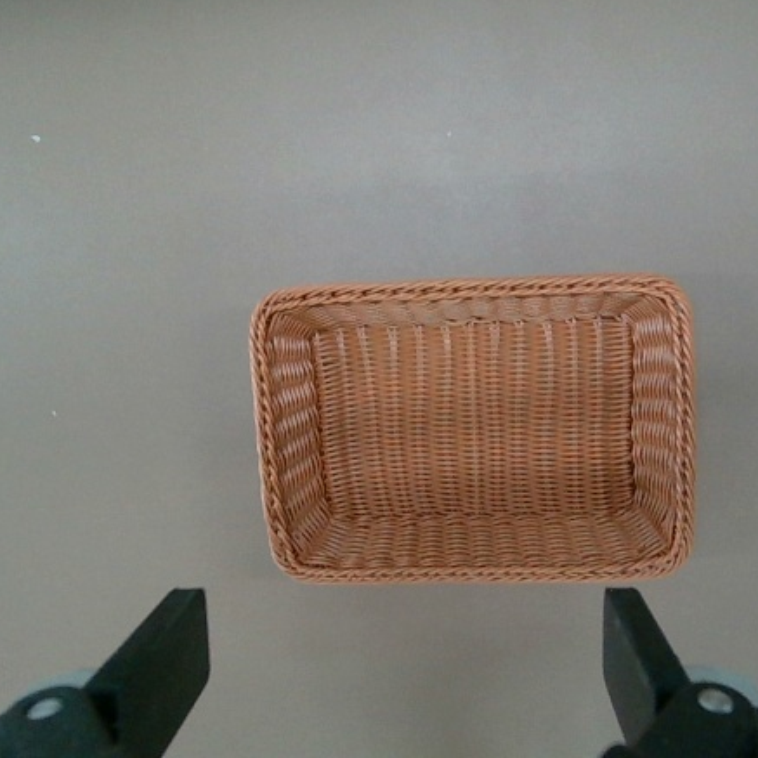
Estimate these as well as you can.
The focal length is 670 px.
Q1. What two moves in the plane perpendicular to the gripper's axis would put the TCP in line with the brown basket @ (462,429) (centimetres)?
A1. right 2.1cm / down 4.4cm

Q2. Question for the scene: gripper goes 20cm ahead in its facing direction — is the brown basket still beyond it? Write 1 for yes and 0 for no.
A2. 1

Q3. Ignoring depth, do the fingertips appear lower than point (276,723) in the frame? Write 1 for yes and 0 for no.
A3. 0

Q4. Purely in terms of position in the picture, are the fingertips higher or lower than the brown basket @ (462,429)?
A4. lower

